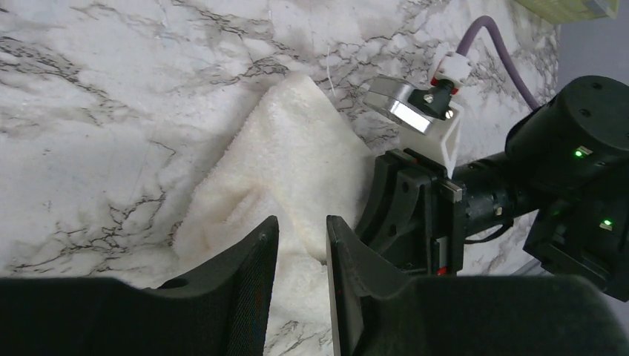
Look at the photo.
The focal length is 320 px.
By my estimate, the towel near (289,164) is 223mm from the camera.
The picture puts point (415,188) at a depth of 213mm.
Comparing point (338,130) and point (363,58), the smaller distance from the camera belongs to point (338,130).
